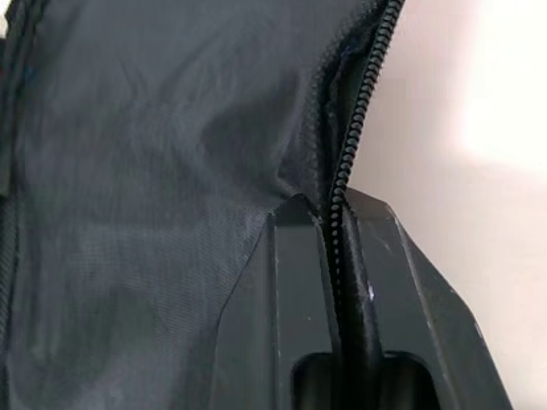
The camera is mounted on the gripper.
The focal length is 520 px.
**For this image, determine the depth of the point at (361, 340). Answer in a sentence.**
The depth is 0.065 m.

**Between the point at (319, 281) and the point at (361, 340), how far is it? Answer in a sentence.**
I get 0.009 m.

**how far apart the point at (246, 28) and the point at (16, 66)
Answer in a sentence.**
They're about 0.082 m apart.

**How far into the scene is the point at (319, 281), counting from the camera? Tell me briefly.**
Somewhere near 0.068 m.

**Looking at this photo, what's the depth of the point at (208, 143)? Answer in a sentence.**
The camera is 0.116 m from the point at (208, 143).

